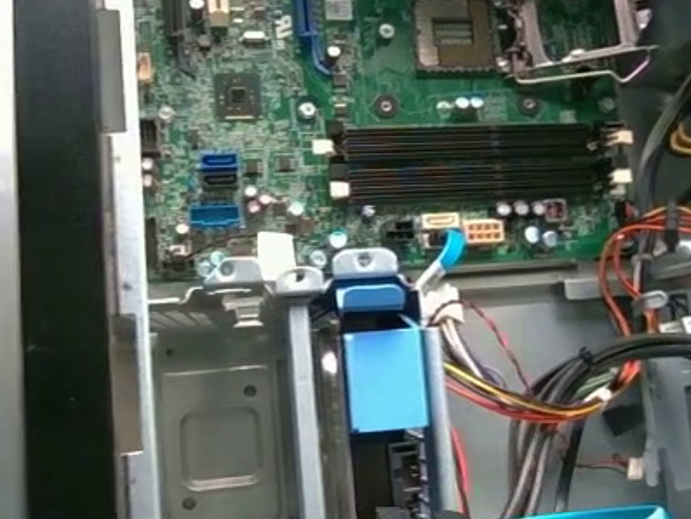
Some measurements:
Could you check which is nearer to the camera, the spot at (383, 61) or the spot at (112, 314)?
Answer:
the spot at (112, 314)
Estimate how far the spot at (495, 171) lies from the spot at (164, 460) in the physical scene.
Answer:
roughly 214 mm
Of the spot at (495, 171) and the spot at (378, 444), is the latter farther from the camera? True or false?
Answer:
false
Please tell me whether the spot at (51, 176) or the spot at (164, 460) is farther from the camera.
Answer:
the spot at (164, 460)
